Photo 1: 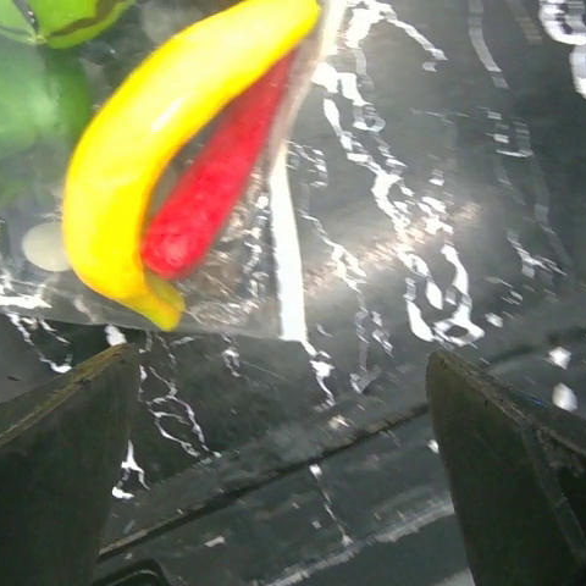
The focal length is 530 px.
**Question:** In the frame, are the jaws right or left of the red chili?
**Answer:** right

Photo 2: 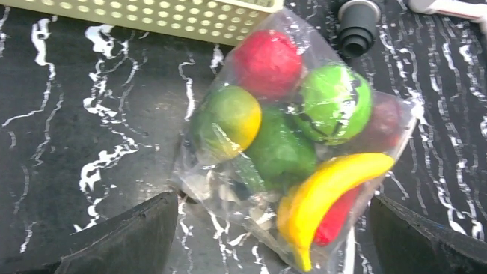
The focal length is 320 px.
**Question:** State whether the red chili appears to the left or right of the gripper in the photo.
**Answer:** right

